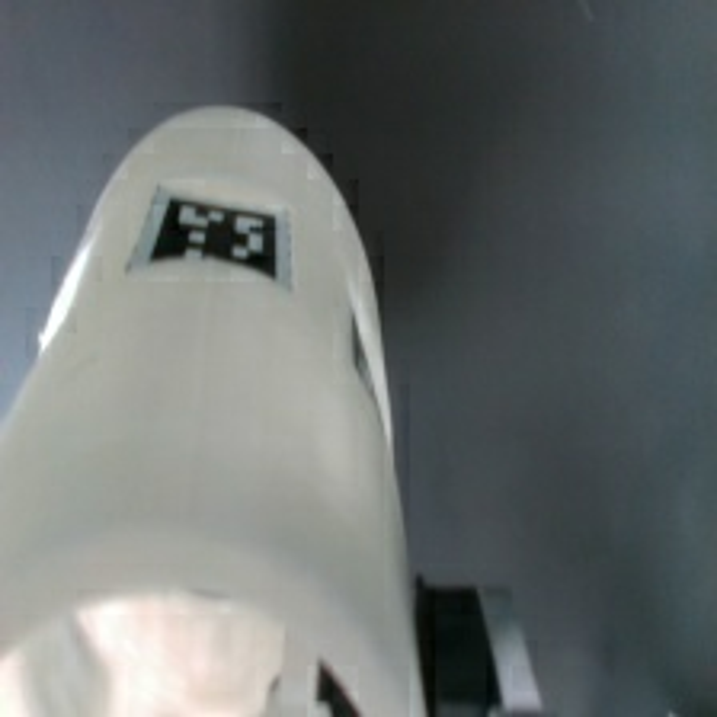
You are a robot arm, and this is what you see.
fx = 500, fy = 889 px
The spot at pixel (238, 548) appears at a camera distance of 7.6 cm.
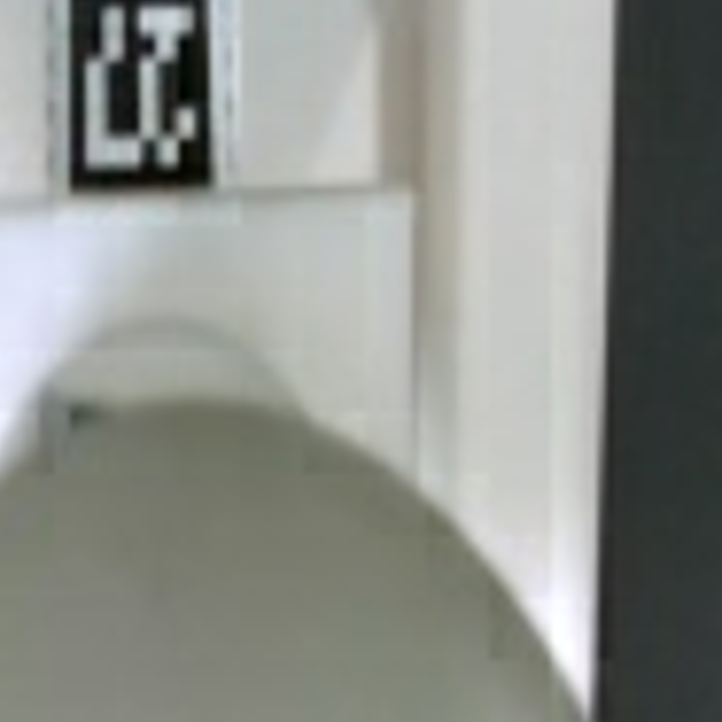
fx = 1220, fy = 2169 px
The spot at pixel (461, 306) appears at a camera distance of 17.4 cm.
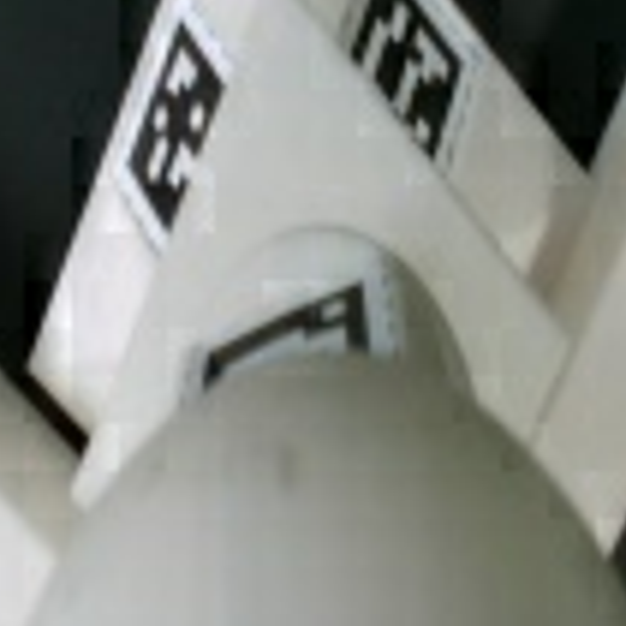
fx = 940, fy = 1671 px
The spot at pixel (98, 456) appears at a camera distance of 14.4 cm.
